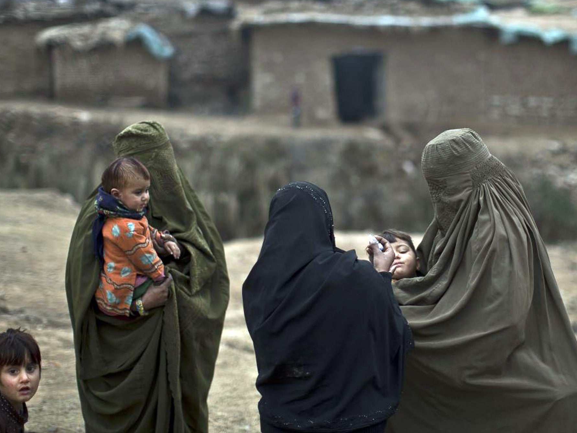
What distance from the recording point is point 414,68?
15570mm

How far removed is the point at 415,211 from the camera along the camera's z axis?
13.1m

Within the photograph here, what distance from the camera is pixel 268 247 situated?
8.60 ft

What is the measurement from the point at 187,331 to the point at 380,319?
1.31 metres

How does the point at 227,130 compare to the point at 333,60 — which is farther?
the point at 333,60

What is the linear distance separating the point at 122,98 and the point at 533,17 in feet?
29.2

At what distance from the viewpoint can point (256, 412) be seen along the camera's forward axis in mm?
4780

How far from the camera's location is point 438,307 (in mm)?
3067

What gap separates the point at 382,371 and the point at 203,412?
135cm

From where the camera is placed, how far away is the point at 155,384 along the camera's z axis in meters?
3.50

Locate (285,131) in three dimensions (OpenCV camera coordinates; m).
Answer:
(-0.05, -1.60, 14.49)

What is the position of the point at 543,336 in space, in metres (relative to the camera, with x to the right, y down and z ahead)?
(1.00, 0.47, 3.02)

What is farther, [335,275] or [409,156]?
[409,156]

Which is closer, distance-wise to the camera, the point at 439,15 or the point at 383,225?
the point at 383,225

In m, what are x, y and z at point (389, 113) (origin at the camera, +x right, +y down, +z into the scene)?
(2.06, -2.11, 15.70)

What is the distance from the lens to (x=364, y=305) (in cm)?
253

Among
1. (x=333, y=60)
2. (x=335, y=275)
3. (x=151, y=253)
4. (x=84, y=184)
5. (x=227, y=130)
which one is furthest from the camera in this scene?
(x=333, y=60)

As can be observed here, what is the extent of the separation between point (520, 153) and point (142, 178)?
1210cm

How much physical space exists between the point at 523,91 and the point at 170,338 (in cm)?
1360

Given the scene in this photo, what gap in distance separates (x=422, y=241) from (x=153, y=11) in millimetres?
14312

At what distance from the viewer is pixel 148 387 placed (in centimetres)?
346

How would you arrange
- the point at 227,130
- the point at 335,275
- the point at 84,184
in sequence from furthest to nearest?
the point at 227,130, the point at 84,184, the point at 335,275

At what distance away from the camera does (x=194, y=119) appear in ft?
50.4
